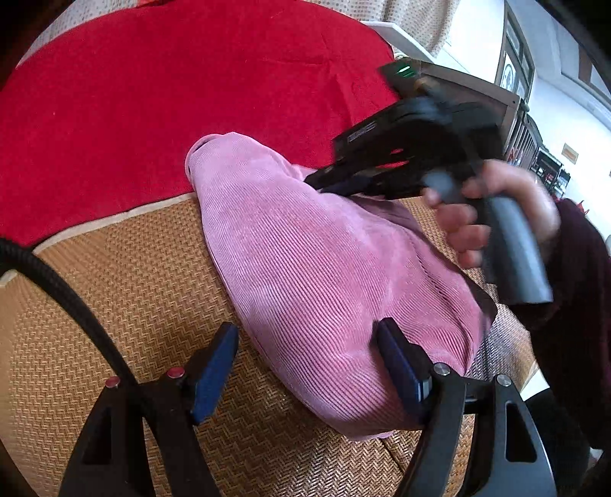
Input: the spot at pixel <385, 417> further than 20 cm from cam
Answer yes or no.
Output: No.
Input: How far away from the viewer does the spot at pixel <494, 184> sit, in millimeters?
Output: 106 mm.
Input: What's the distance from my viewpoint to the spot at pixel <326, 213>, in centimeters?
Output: 16.5 cm.
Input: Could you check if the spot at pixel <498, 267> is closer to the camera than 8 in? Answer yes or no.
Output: Yes.
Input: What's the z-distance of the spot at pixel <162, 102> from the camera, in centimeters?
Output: 29.0 cm.
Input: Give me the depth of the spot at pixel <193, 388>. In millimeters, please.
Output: 73 mm.
